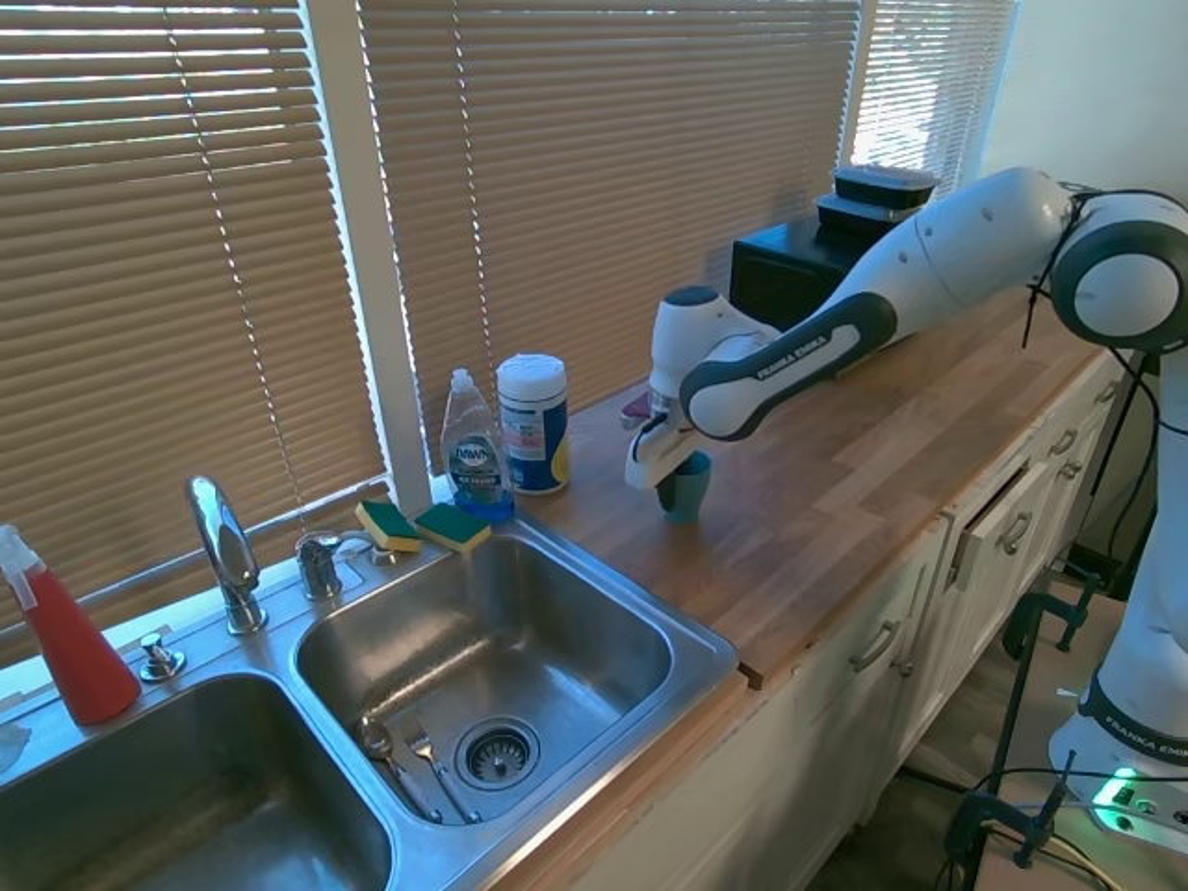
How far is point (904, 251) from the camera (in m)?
0.731
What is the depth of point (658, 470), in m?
1.003
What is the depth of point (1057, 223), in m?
0.661
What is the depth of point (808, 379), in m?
0.787
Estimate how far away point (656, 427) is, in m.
0.979
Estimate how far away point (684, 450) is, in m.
1.043
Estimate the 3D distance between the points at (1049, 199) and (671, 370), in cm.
43.4
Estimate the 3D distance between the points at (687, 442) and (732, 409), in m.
0.218
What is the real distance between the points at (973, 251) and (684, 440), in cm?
44.5
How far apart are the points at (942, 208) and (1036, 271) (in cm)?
10.5
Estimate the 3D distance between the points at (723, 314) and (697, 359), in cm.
6.3
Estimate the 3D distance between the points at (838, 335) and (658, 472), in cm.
33.1
